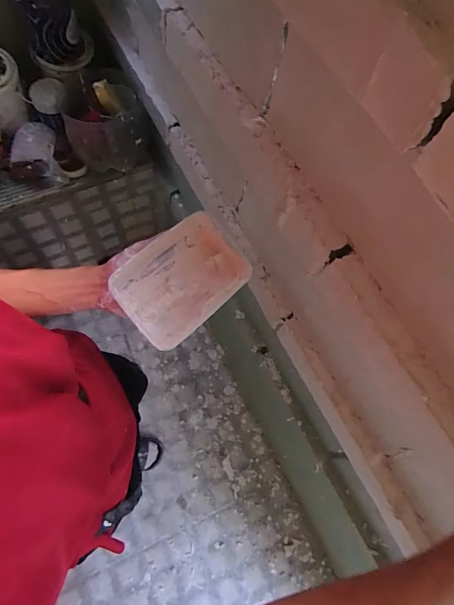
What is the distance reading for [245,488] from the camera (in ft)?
4.69

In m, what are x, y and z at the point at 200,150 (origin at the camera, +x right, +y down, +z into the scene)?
(-0.067, -0.391, 0.939)

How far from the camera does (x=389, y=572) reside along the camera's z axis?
28.1 centimetres

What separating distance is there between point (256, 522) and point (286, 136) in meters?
1.36

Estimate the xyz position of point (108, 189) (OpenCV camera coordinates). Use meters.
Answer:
(-0.412, -0.391, 1.268)

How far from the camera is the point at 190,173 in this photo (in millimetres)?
981

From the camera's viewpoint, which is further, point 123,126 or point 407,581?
point 123,126

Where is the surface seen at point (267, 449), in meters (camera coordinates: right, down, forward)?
(0.166, 0.596, 1.482)

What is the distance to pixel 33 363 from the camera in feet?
1.06

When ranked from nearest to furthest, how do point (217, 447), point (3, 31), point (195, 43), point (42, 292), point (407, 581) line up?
1. point (407, 581)
2. point (42, 292)
3. point (195, 43)
4. point (3, 31)
5. point (217, 447)

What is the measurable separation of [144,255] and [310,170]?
0.31 metres

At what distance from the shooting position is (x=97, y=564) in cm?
126.7

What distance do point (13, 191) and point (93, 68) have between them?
440 millimetres

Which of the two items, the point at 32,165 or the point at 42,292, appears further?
the point at 32,165

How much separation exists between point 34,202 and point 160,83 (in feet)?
1.76

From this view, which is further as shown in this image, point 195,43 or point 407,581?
point 195,43

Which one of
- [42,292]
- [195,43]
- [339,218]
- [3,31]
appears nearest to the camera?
[42,292]

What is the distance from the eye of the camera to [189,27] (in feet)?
2.33

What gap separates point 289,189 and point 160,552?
4.437ft

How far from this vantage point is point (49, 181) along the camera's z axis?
1.14 m

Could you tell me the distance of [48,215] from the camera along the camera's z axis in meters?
1.23

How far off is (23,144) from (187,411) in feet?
3.60

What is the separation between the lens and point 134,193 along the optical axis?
52.22 inches
